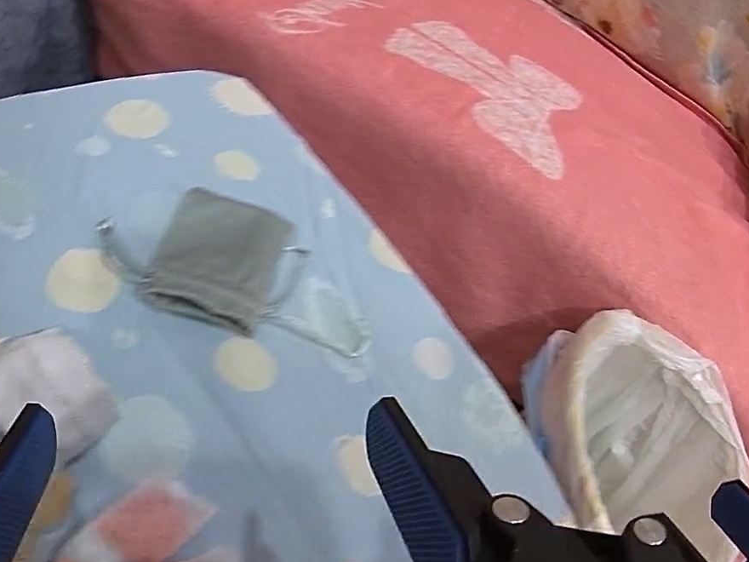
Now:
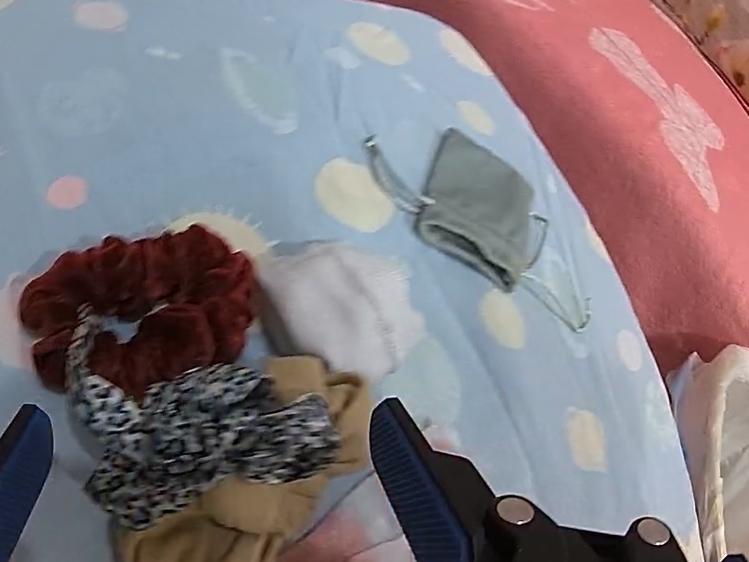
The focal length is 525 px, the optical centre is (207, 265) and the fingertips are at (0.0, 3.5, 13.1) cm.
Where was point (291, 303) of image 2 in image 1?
out of view
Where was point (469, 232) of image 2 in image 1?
[189, 290]
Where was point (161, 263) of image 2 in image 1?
out of view
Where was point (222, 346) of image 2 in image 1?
out of view
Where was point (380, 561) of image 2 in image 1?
out of view
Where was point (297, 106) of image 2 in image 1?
[37, 209]
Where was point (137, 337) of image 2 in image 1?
out of view
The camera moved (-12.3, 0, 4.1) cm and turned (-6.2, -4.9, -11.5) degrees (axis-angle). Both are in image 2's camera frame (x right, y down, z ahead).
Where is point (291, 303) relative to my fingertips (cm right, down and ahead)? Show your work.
Same point in image 1: out of view, so can't triangulate
Depth ~ 19.8 cm
Right of the camera = (x - centre x) * depth / focal length = (291 - 207) * 19.8 / 525 = 3.2 cm
Down from the camera = (y - centre y) * depth / focal length = (303 - 265) * 19.8 / 525 = 1.4 cm
Offset = (right, down, depth) - fingertips = (3.2, 1.4, 19.8) - (0.0, 3.5, 13.1) = (3.2, -2.1, 6.7) cm
Between the fingers? no
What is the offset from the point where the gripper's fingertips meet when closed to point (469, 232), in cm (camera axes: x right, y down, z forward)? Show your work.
Same point in image 1: (189, 290)
Lens distortion: too large to triangulate
Depth ~ 25.2 cm
Right of the camera ~ 13.8 cm
Down from the camera ~ -1.8 cm
Offset = (right, down, depth) - fingertips = (13.8, -1.8, 25.2) - (0.0, 3.5, 13.1) = (13.8, -5.3, 12.1) cm
Between the fingers? no
